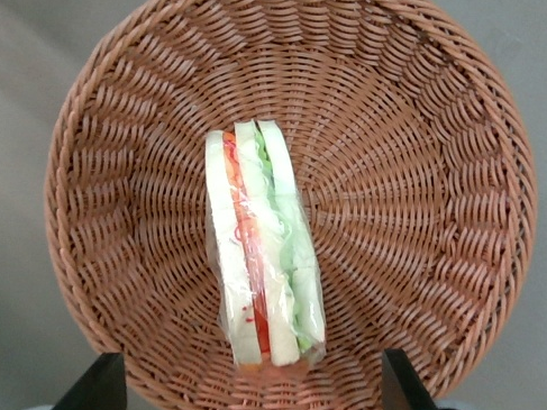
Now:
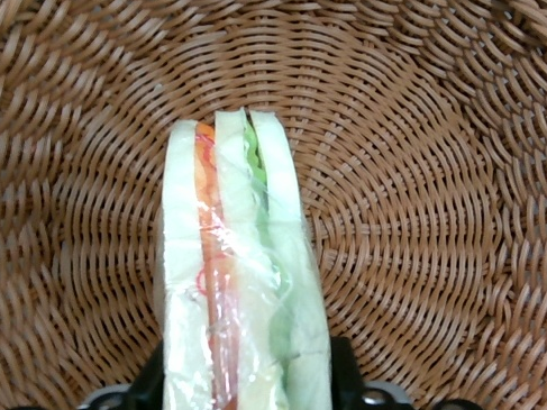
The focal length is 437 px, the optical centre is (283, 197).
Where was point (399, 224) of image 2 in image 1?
[369, 190]
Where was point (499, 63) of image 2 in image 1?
[430, 71]
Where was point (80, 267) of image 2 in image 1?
[153, 235]
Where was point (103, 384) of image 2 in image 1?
[175, 312]
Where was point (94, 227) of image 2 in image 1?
[160, 207]
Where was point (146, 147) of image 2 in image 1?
[190, 150]
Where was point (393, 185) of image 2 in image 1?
[363, 163]
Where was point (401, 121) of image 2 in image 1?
[366, 117]
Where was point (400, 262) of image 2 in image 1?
[372, 217]
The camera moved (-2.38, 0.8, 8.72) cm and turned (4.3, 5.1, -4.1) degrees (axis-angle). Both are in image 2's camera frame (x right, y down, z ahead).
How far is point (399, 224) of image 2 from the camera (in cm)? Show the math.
Match in image 1: (369, 190)
Lens distortion: small
With the camera's turn undone = (369, 190) rotated by (-4.3, -5.1, 4.1) degrees = (328, 227)
Parallax in x = 328 − 399 = -71 px
Pixels from centre = 328 − 283 = 45 px
Depth = (focal length × move right − pixels from centre × move ahead) ÷ parallax = (437 × (-2.38) − 45 × 8.72) ÷ (-71) = (-1040.06 − 392.4) ÷ (-71) = -1432.46 ÷ (-71) = 20.2 cm
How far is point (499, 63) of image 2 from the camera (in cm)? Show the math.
Match in image 1: (430, 71)
Lens distortion: small
With the camera's turn undone = (430, 71) rotated by (-4.3, -5.1, 4.1) degrees = (393, 118)
Parallax in x = 393 − 499 = -106 px
Pixels from centre = 393 − 283 = 110 px
Depth = (focal length × move right − pixels from centre × move ahead) ÷ parallax = (437 × (-2.38) − 110 × 8.72) ÷ (-106) = (-1040.06 − 959.2) ÷ (-106) = -1999.26 ÷ (-106) = 18.9 cm
